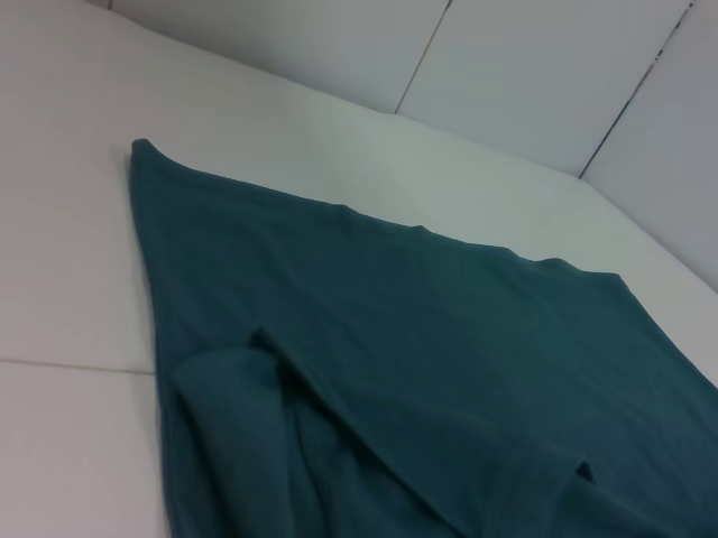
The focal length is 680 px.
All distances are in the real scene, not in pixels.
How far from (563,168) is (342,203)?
630mm

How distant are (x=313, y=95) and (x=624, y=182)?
52.6 cm

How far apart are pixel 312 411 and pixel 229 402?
4.6cm

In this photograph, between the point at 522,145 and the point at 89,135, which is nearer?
the point at 89,135

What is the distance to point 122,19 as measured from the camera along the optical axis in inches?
30.21

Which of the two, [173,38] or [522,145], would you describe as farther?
[522,145]

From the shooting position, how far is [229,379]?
13.19 inches

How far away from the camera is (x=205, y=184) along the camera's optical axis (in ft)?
1.68

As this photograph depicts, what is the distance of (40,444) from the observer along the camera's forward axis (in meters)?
0.27

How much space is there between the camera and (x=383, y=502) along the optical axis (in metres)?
0.32

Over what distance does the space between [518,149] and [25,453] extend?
92.6 centimetres

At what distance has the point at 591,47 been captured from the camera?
1.00 meters

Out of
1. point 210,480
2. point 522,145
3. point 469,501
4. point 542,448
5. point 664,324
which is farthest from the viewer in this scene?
point 522,145

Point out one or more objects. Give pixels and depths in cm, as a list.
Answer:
- table (67, 258): 37.5 cm
- shirt (426, 349): 45.2 cm

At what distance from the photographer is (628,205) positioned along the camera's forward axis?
106.2 centimetres

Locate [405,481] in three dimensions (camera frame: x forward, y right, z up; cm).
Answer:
(33.6, 2.6, -10.2)

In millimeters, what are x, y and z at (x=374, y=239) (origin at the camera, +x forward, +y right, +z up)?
(560, 18, 28)

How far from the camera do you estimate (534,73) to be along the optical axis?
3.259 feet
